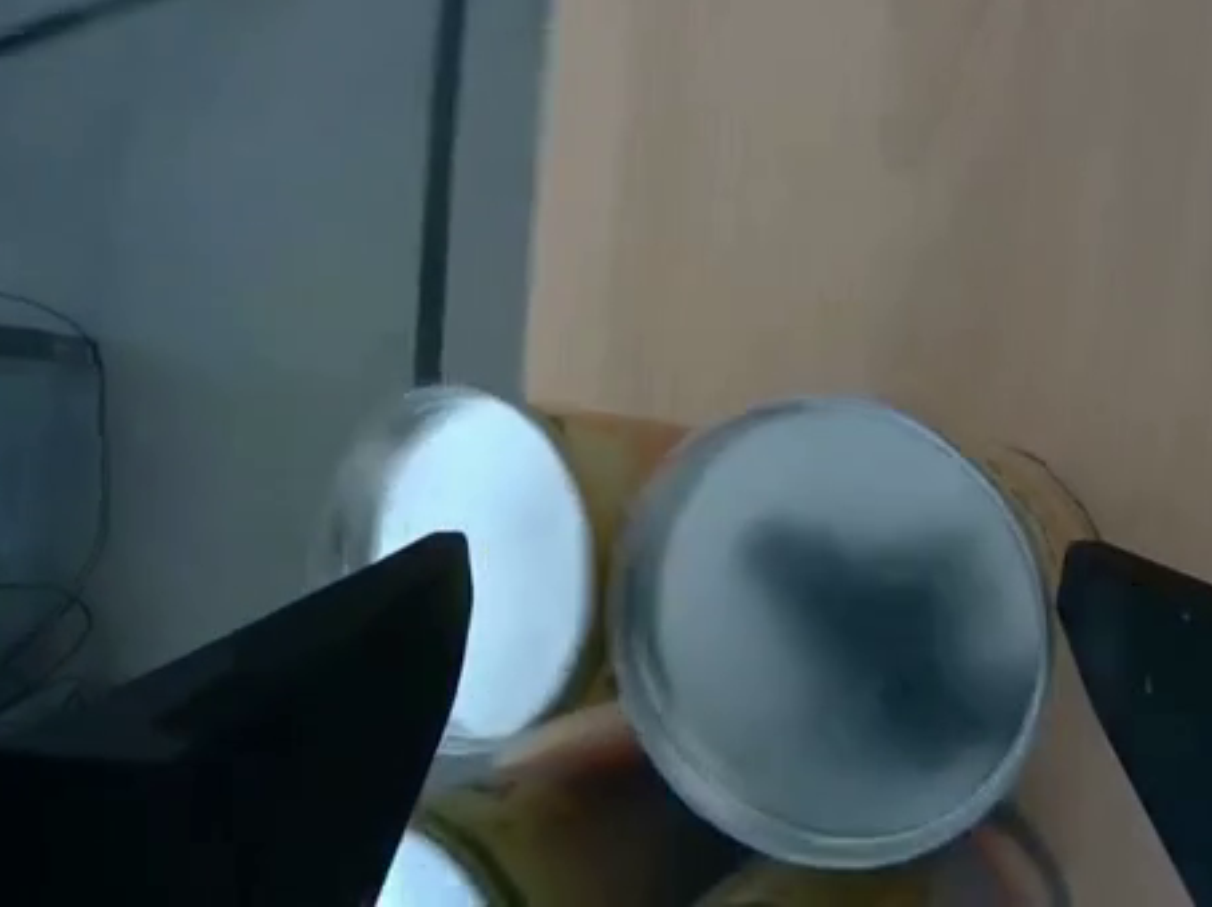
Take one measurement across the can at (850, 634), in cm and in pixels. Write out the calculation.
Physical size ≈ 6.6 cm
Edges: (611, 634), (1047, 634)
Size in the image = 1047 − 611 = 436 px
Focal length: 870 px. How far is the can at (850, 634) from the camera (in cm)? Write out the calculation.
Distance from the camera = focal length × physical size ÷ size in the image = 870 × 6.6 ÷ 436 = 13.2 cm
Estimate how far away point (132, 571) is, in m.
2.04
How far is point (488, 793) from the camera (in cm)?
16.9
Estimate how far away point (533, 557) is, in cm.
14.8
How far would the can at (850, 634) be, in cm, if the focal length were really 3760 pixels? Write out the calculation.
Distance from the camera = focal length × physical size ÷ size in the image = 3760 × 6.6 ÷ 436 = 56.9 cm
